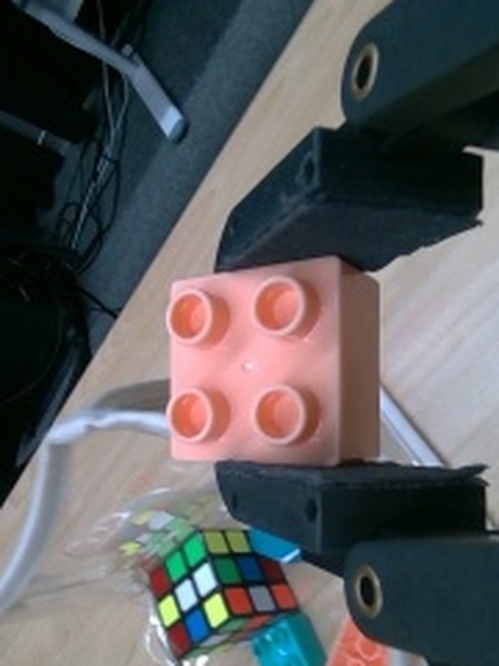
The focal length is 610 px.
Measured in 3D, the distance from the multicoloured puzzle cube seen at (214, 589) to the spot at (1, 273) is 1845 millimetres.
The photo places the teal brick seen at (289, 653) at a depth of 314 millimetres.
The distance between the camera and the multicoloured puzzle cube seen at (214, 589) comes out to 313 millimetres.
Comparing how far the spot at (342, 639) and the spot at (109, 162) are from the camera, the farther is the spot at (109, 162).
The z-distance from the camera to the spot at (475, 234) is 326 millimetres.
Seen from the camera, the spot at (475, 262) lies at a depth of 322 millimetres.
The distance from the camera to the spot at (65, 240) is 2184 millimetres.
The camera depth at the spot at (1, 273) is 1952 millimetres.
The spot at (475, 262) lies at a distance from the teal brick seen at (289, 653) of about 231 millimetres.
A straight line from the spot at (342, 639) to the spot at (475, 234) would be 220 millimetres long.
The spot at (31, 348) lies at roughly 1842 millimetres from the camera.
